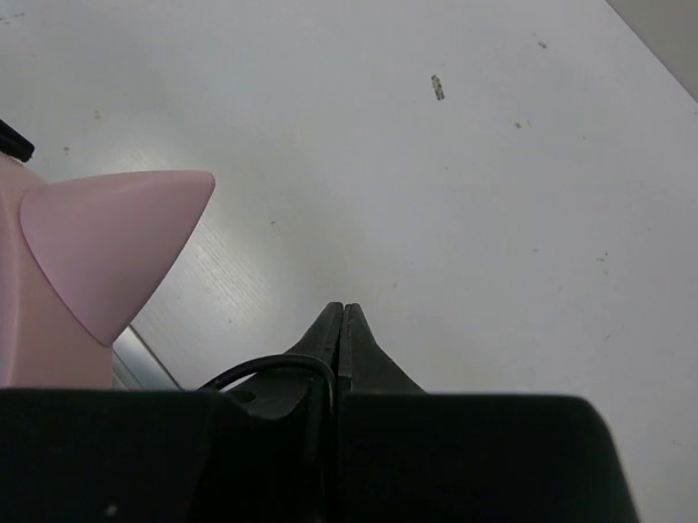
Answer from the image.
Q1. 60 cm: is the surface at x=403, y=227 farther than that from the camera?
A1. nope

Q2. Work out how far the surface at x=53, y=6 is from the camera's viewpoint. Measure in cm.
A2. ~41.6 cm

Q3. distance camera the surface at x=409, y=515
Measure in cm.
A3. ~2.9 cm

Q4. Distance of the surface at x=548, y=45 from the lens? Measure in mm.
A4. ~546 mm

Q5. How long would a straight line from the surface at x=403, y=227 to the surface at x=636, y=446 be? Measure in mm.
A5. ~314 mm

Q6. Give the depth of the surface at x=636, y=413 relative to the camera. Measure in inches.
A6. ~17.6 in

